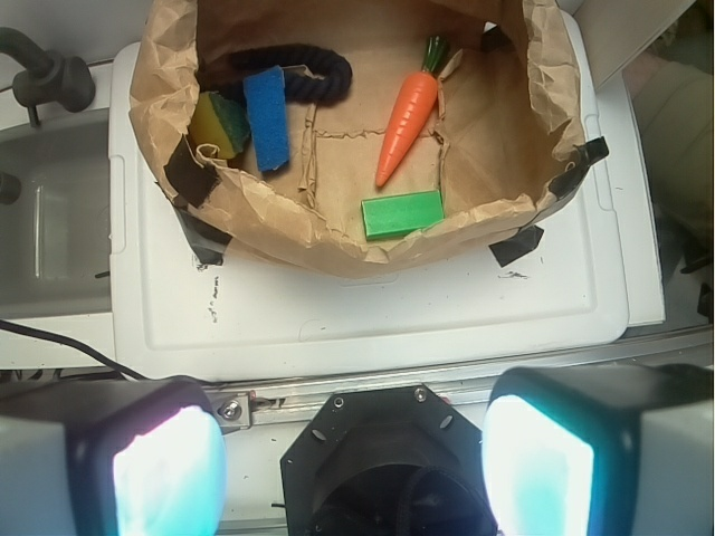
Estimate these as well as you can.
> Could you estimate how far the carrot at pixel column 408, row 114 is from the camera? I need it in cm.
About 28.3 cm from the camera.
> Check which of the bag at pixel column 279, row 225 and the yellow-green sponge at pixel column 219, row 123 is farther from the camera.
I think the yellow-green sponge.
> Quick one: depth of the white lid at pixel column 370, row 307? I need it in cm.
That's 29.3 cm.
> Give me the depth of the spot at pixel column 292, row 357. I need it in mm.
That's 292 mm.
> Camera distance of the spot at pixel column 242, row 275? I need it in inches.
Roughly 11.7 in.
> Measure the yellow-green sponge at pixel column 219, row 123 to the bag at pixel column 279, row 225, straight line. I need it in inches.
4.8 in or so.
